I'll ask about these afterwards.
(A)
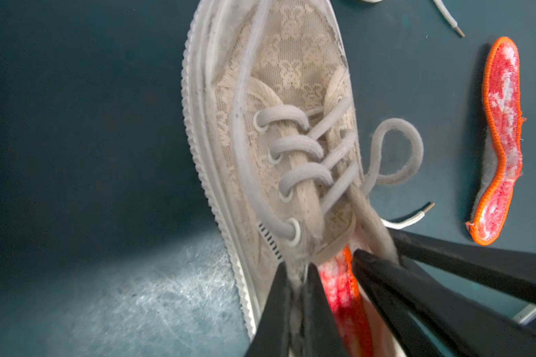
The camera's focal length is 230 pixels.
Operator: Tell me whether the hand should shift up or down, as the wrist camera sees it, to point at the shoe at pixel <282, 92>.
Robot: up
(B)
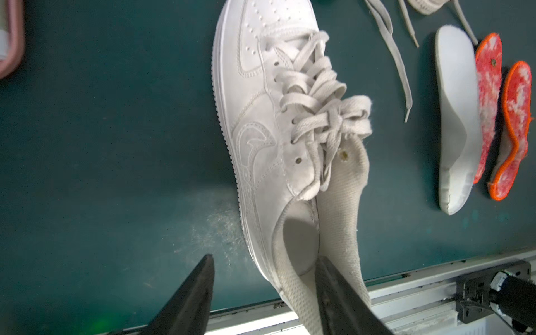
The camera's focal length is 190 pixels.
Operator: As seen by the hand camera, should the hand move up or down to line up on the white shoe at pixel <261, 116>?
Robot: up
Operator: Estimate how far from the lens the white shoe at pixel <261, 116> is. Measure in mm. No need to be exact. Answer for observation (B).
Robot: 144
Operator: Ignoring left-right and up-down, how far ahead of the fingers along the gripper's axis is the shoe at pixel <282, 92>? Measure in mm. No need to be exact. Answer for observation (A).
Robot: 51
